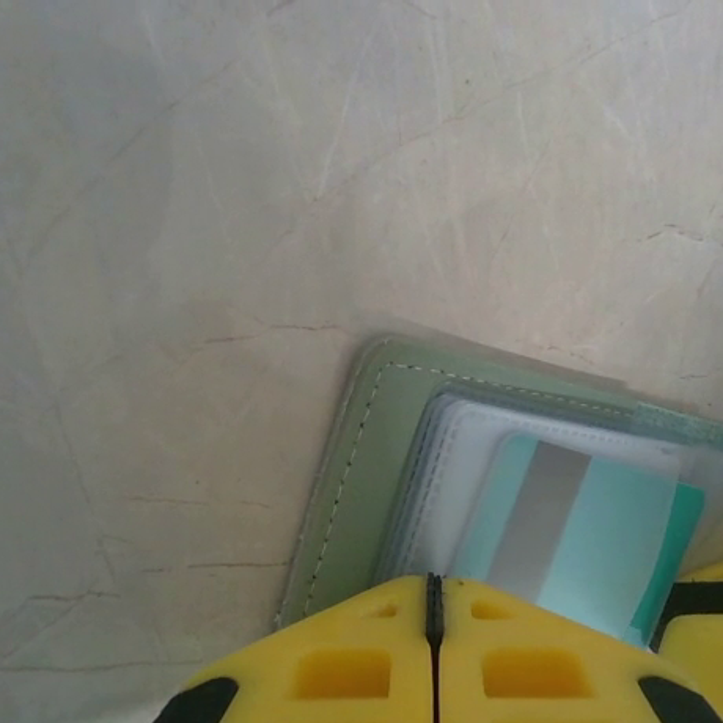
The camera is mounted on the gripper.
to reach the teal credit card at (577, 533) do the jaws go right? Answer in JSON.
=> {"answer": true}
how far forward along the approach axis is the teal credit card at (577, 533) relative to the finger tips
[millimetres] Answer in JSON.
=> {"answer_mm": 18}
